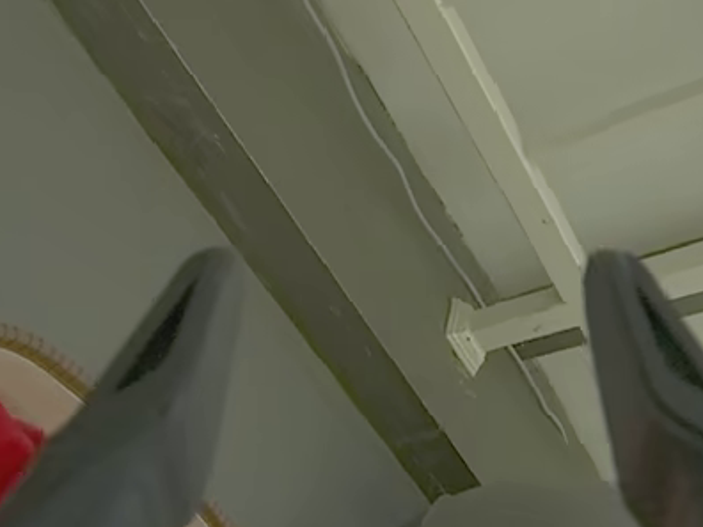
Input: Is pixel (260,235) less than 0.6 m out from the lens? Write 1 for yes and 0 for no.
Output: 0
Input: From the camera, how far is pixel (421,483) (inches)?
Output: ~39.5 in
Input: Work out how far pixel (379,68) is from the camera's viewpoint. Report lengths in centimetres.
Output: ~108.3 cm
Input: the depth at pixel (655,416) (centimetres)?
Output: ~7.5 cm
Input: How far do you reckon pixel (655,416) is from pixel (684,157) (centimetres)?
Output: ~96.7 cm
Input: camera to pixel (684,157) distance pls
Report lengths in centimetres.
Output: ~96.7 cm
